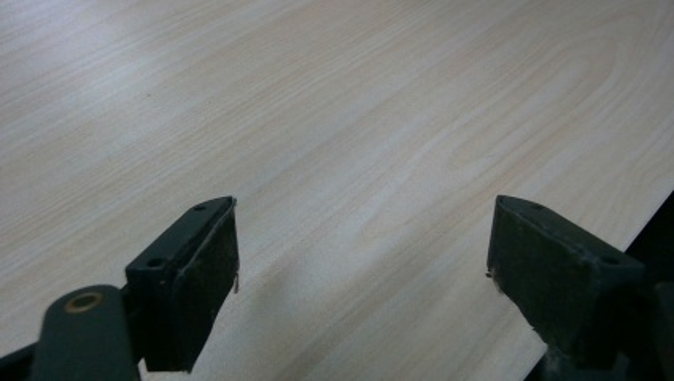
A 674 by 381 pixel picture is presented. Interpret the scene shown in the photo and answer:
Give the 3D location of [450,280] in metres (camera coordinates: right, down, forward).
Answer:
(0.040, 0.031, 0.121)

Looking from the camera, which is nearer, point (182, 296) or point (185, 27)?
point (182, 296)

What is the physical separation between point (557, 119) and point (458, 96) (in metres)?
0.045

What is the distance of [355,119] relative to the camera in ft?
0.506

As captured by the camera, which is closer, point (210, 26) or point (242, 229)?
point (242, 229)

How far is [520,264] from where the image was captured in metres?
0.082

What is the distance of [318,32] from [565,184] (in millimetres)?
138

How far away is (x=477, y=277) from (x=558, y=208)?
0.046m

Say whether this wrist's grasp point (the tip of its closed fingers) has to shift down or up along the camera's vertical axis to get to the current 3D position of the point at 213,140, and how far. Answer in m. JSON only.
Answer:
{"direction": "up", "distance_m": 0.029}

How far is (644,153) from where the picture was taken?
0.485 ft

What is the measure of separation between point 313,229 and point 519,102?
114 mm

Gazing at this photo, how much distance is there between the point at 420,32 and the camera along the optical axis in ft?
0.601

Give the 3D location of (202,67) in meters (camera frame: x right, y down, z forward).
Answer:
(-0.066, -0.061, 0.169)

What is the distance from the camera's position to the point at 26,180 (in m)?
0.137

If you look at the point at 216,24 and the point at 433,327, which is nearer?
the point at 433,327

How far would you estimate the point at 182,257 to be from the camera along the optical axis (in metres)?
0.068

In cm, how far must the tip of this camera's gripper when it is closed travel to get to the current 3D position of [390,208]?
2.3

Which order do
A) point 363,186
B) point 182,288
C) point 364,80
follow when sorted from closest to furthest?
1. point 182,288
2. point 363,186
3. point 364,80

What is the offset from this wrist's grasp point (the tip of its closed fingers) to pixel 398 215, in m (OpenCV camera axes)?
(0.014, 0.002, 0.019)

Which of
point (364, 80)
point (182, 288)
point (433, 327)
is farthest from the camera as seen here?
point (364, 80)

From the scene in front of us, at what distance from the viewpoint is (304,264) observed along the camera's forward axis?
123 millimetres

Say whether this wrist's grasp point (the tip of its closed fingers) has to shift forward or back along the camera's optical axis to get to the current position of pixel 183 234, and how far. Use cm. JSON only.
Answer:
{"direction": "back", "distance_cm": 3.9}

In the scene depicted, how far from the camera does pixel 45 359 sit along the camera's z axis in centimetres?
4.8

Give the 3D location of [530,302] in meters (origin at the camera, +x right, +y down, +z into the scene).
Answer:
(0.044, 0.026, 0.079)

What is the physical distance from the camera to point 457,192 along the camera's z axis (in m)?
0.137

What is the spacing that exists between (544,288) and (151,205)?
0.131 m

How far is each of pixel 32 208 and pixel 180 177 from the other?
0.183 ft
